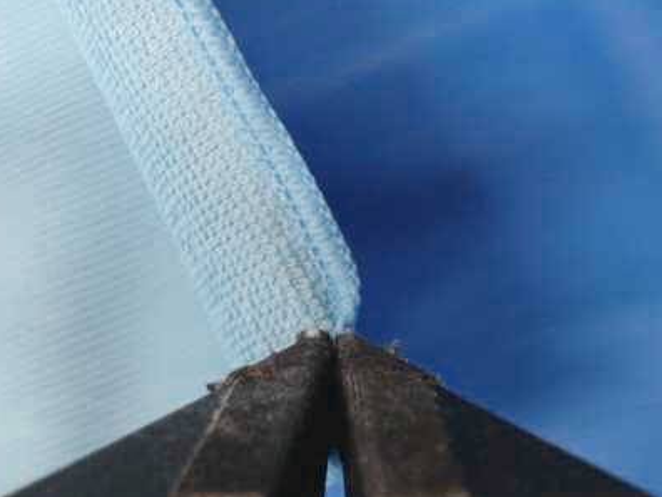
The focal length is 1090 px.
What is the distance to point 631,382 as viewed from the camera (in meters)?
0.207

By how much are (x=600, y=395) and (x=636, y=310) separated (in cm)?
1.9

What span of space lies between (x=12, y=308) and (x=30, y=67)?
0.150 feet

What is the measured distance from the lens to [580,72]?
0.221m

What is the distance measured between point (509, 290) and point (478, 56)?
0.048 m

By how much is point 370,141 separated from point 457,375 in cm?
4.9

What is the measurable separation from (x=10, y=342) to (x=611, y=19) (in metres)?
0.134

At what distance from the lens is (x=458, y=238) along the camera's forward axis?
0.212 meters

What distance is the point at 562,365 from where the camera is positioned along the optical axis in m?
0.207

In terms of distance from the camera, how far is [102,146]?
20.3cm

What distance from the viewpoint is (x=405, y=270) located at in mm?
212

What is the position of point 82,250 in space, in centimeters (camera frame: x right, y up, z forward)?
(-4.6, 0.0, 20.1)

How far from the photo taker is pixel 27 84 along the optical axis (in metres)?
0.208

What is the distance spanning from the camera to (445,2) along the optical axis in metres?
0.222

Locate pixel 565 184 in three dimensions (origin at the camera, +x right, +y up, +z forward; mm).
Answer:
(46, 13, 216)

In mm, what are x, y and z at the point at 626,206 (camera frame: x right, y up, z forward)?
(59, 8, 216)

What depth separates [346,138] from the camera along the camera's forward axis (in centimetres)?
21.7

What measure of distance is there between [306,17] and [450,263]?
0.058 m
